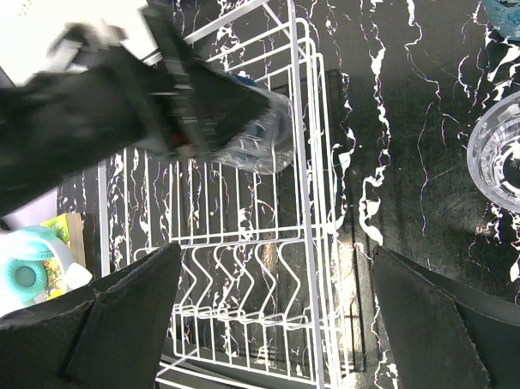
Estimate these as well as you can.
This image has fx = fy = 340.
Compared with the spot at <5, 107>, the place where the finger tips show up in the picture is lower.
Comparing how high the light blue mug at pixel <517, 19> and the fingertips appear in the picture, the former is higher.
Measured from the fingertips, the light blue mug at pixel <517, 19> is 0.254 m away.
